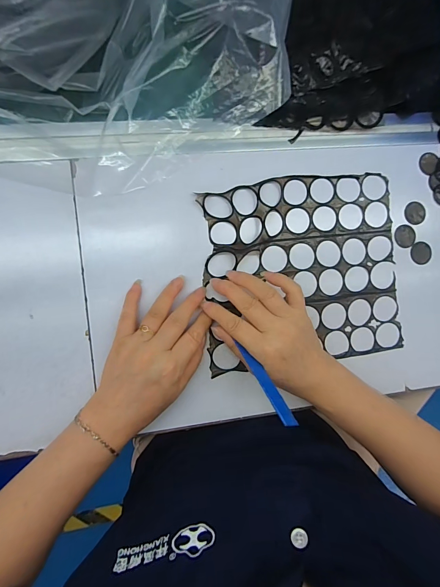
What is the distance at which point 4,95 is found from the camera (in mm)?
295

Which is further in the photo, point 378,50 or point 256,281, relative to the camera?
point 378,50

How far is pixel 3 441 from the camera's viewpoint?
0.316 metres

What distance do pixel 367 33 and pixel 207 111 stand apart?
250mm

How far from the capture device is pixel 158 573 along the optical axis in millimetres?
189

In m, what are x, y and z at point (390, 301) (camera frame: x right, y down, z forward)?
(0.206, 0.009, 0.377)

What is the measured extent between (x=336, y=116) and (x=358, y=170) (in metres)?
0.067

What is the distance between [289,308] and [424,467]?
194 mm

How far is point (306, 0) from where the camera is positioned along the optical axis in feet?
1.185

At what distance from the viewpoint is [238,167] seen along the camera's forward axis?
0.350 m

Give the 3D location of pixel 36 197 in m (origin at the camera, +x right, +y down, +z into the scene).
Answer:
(-0.193, -0.100, 0.328)

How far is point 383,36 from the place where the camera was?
1.182ft

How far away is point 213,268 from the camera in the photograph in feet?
1.136

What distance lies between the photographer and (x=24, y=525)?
0.257 metres

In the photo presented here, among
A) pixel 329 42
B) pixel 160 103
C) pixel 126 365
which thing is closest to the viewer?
pixel 160 103

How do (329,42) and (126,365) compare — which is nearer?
(126,365)

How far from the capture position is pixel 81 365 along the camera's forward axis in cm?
32.7

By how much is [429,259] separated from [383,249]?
6.2 centimetres

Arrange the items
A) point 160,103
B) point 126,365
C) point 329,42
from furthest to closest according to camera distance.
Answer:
point 329,42 > point 126,365 > point 160,103

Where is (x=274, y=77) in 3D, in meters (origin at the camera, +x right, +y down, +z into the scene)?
(0.049, -0.193, 0.279)

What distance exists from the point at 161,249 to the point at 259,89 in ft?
0.585

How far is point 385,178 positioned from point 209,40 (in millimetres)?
248

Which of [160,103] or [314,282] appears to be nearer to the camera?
[160,103]
